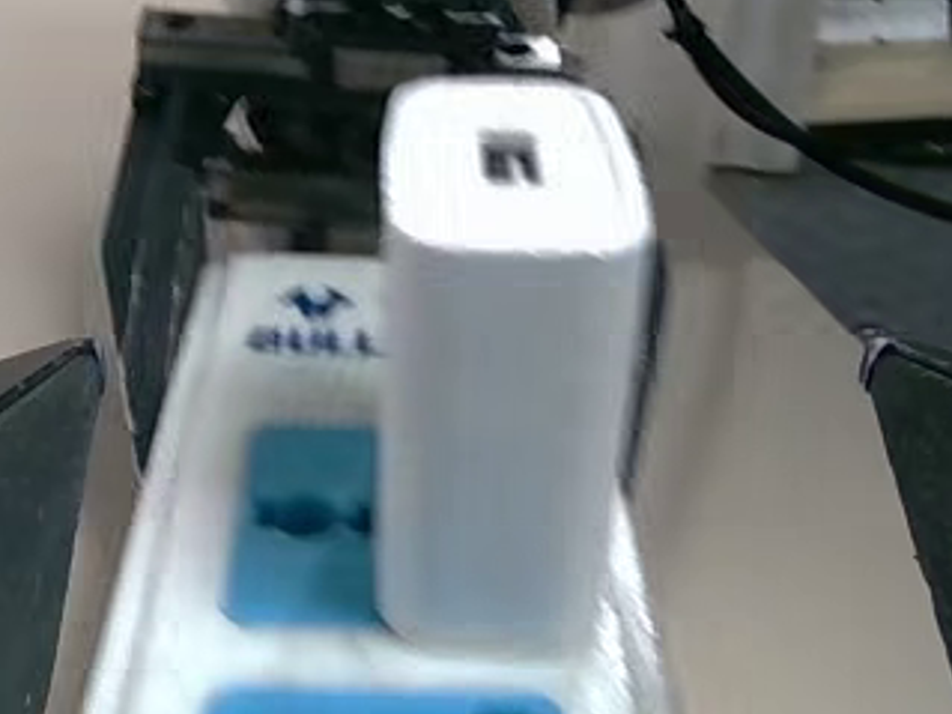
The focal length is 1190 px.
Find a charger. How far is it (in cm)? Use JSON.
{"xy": [517, 348], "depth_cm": 10.6}
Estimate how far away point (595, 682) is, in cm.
12.1
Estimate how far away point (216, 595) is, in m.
0.13
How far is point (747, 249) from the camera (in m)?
0.28
